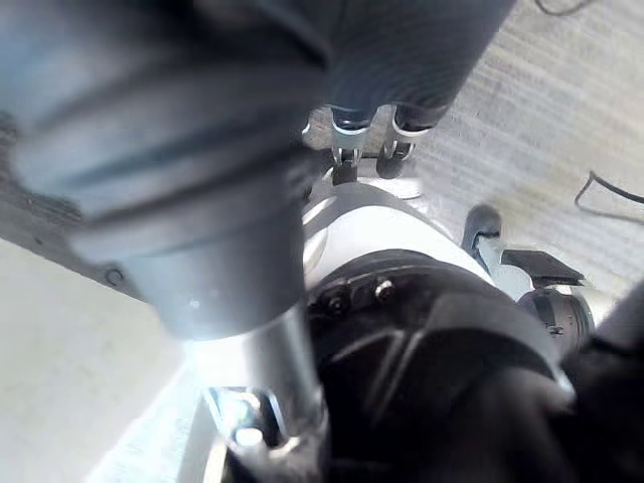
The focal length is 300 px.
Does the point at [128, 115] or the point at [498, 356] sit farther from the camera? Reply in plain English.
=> The point at [498, 356], I'd say.
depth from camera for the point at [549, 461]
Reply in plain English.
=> About 2.4 in.
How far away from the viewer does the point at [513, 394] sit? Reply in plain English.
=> Maybe 2.8 in.
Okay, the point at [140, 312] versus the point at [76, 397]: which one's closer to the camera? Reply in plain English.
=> Going with the point at [76, 397].
